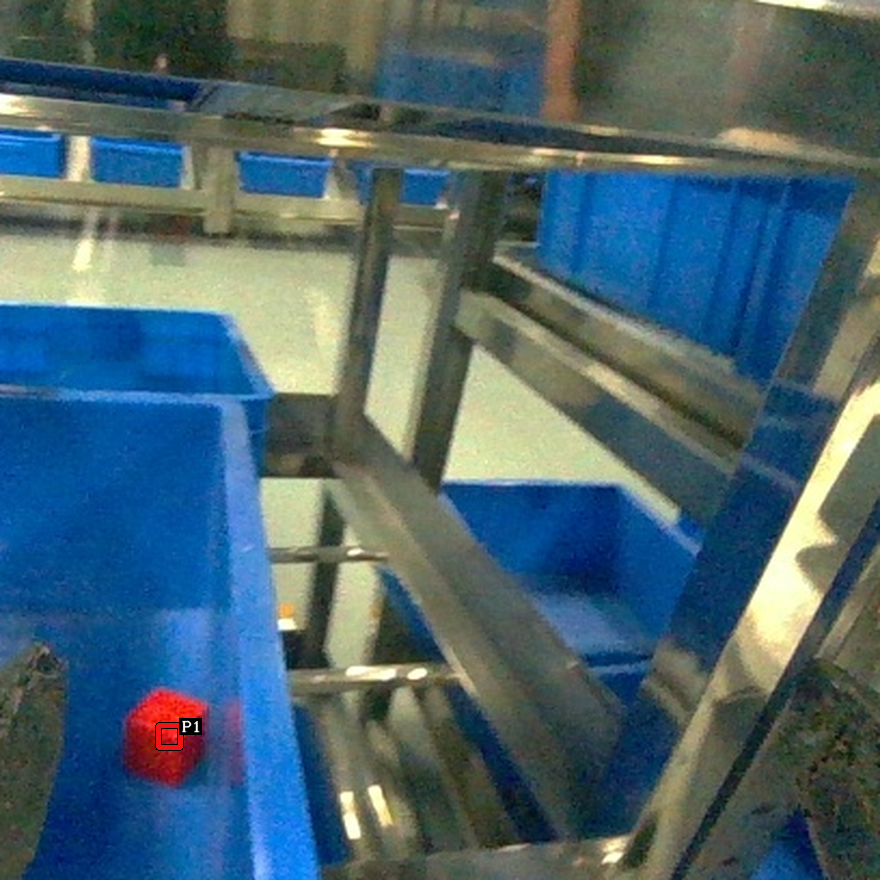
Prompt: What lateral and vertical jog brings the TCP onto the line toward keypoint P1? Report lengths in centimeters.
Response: left by 11.3, down by 28.5

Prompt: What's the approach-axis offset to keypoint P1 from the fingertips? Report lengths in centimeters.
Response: 26.4

